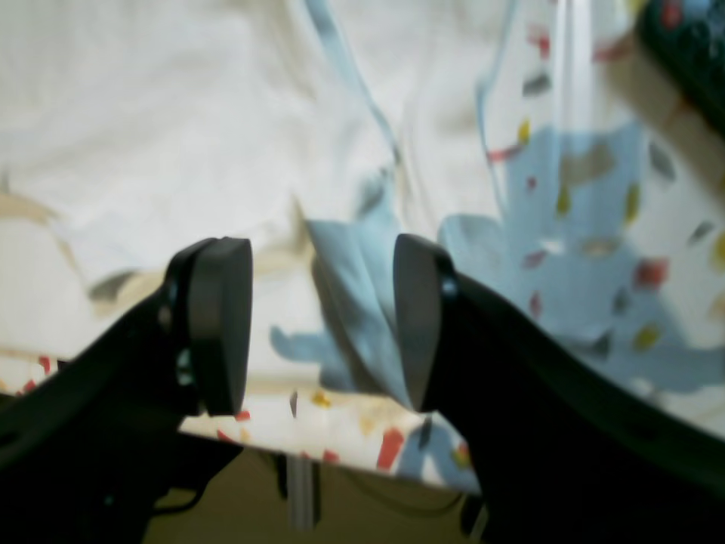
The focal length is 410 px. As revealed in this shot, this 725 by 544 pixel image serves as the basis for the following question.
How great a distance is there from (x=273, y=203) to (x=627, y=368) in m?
0.177

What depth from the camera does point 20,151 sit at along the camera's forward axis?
23.0 centimetres

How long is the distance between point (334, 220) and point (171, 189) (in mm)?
96

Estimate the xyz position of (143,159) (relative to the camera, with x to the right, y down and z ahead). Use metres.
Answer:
(-0.124, -0.064, 0.221)

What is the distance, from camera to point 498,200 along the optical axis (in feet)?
0.638

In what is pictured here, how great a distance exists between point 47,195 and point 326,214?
0.580ft

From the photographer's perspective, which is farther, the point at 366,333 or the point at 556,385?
the point at 366,333

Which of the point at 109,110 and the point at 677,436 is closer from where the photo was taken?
the point at 677,436

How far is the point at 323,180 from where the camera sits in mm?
205

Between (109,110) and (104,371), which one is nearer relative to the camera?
(104,371)

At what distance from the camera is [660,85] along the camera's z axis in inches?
7.20

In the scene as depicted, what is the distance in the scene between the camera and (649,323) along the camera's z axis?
0.187 metres

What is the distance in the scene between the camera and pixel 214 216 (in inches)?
8.54

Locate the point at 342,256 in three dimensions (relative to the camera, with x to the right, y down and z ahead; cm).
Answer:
(-1.1, -0.8, 20.5)

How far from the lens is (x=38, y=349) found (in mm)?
237

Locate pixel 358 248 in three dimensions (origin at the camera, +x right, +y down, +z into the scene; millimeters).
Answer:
(-3, -11, 203)

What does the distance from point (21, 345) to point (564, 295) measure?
0.310m

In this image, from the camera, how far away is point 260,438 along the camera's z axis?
22.1 cm

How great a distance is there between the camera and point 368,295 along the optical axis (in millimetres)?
204

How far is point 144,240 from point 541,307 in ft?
0.682

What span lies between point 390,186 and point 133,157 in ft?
0.479
